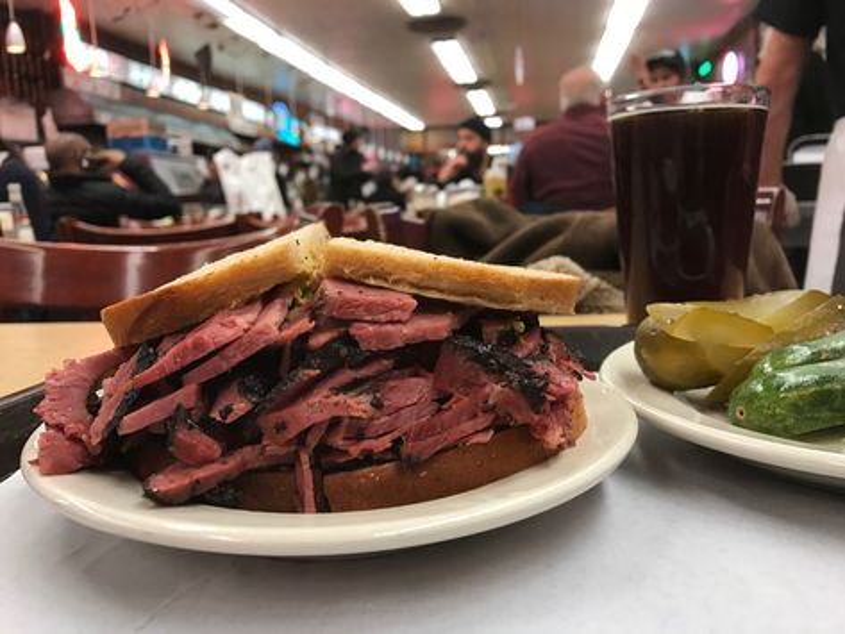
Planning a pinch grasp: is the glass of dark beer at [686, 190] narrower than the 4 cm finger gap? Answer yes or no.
No.
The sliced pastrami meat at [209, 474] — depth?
35.7 cm.
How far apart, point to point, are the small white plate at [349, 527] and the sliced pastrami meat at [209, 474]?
5.3 cm.
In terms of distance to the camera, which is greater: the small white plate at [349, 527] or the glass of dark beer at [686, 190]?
The glass of dark beer.
